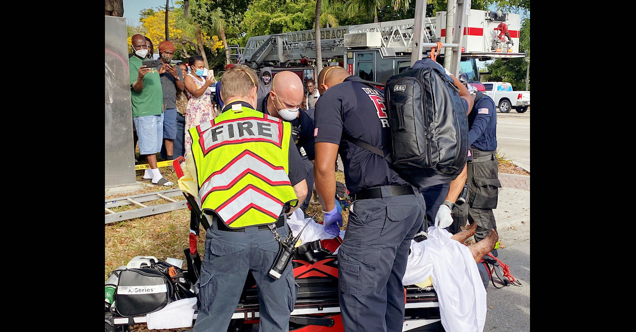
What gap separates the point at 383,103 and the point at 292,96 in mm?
900

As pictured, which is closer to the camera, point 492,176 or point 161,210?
point 492,176

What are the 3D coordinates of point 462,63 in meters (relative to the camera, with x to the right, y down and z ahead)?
(4.79, -3.41, 15.16)

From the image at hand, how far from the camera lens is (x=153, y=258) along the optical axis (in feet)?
10.6

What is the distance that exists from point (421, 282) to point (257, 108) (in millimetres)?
1996

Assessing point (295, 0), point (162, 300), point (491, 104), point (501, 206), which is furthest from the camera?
point (295, 0)

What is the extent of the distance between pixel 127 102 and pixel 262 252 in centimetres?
505

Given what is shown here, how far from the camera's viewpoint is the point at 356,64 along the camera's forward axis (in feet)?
51.6

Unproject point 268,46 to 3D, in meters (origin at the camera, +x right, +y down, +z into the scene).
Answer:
(-2.42, -5.85, 22.31)

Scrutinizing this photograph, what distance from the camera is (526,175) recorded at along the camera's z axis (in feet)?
30.8

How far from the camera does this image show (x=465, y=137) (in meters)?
2.59

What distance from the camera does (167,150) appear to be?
7.93 metres

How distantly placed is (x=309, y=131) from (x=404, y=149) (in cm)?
153

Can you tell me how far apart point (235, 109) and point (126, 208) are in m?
4.11

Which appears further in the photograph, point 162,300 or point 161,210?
point 161,210

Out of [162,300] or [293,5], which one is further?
[293,5]

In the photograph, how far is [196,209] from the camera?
2791 millimetres

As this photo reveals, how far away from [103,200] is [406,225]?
5.33 feet

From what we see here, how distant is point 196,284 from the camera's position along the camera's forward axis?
269 cm

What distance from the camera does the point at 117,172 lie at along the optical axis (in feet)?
22.0

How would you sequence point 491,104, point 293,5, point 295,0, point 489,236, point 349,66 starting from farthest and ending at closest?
point 293,5, point 295,0, point 349,66, point 491,104, point 489,236

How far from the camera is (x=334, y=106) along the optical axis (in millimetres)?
2580

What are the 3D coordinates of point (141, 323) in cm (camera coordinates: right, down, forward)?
(-116, 104, 300)
